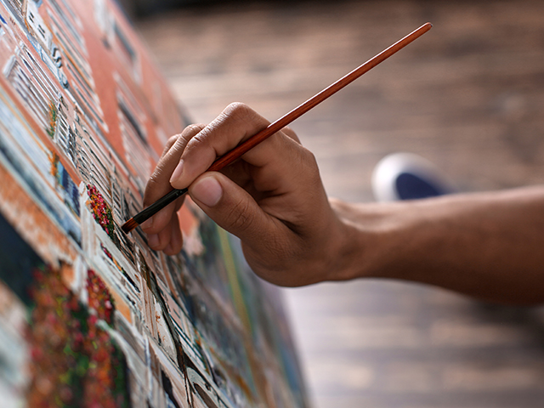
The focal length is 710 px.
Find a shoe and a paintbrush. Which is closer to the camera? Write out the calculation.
Shoe: pixel (408, 178), depth ~ 91.5 cm
Paintbrush: pixel (276, 125), depth ~ 36.3 cm
Depths: 36.3 < 91.5
Answer: paintbrush
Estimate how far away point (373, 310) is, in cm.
84.8
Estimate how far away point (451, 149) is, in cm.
107.3
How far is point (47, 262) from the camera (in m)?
0.273
